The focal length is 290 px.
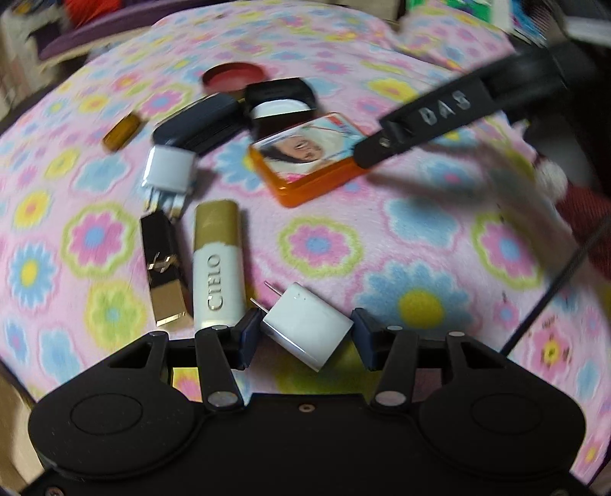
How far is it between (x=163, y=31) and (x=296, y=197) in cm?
70.7

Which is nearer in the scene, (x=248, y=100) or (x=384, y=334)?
(x=384, y=334)

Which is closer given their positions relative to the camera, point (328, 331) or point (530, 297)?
point (328, 331)

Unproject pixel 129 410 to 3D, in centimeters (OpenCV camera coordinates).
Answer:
(-4.1, 3.7, 4.8)

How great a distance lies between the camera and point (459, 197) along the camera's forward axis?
8.12 inches

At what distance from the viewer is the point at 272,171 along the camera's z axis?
0.604 ft

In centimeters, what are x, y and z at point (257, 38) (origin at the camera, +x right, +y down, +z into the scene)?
(-8.4, -34.7, 37.0)

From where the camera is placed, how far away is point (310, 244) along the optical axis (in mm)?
183

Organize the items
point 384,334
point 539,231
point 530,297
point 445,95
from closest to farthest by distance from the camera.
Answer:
point 445,95, point 384,334, point 530,297, point 539,231

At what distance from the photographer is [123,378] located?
0.059 metres

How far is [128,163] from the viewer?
0.218 m

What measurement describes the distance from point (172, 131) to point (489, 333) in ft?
0.924

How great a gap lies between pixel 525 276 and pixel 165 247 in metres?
0.261

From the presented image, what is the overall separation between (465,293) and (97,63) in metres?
0.793

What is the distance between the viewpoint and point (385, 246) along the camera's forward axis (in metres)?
0.183

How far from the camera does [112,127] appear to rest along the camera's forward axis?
0.248 meters

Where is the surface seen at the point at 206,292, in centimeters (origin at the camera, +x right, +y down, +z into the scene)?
(-5.6, 2.3, 14.8)

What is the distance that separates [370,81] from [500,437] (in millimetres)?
345

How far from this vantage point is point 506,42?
375 mm

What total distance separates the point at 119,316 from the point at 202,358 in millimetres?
120

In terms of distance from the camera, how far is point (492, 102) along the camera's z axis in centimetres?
7.5

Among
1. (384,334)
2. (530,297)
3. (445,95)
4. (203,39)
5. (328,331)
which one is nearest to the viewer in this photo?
(445,95)
